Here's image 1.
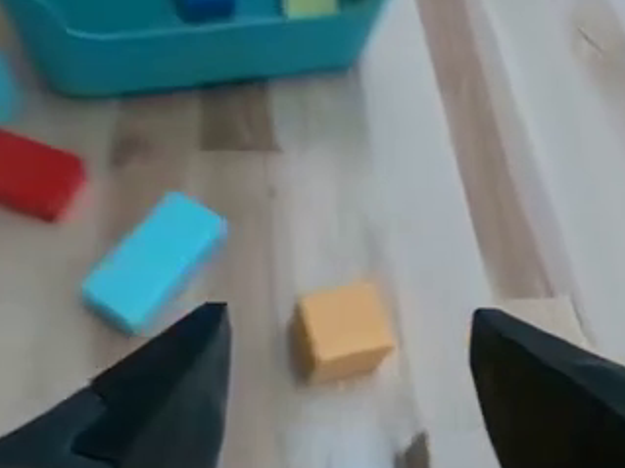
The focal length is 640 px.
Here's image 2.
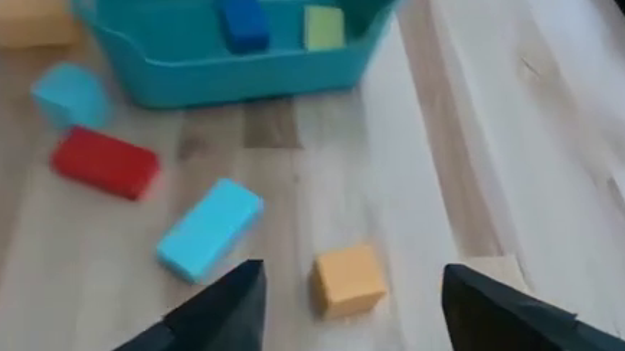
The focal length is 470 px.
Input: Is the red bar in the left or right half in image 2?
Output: left
